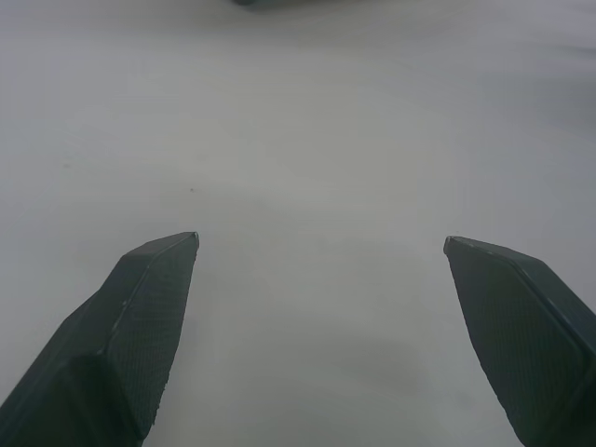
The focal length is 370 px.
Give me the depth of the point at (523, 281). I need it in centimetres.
Around 6.9 centimetres
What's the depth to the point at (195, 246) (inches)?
Around 3.7 inches
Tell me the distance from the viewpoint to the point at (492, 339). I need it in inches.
Around 3.0 inches
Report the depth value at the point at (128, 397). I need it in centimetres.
Around 6.1 centimetres
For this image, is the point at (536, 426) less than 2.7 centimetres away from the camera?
No
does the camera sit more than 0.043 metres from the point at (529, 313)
Yes
